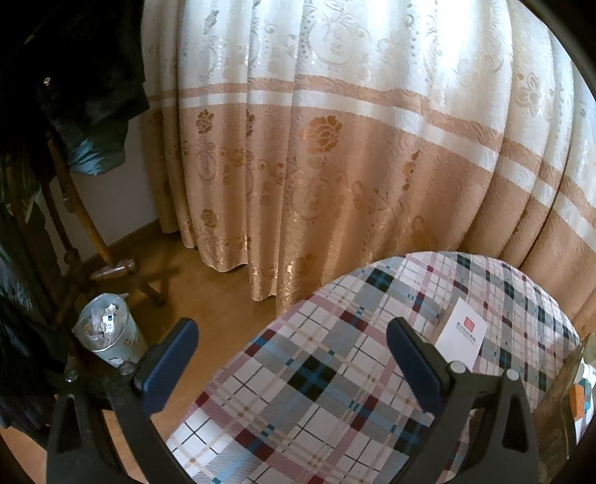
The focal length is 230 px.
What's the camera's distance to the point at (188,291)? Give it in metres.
0.88
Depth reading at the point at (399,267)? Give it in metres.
0.20
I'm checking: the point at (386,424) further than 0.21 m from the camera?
No
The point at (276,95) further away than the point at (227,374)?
Yes
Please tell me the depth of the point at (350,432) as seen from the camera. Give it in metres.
0.10
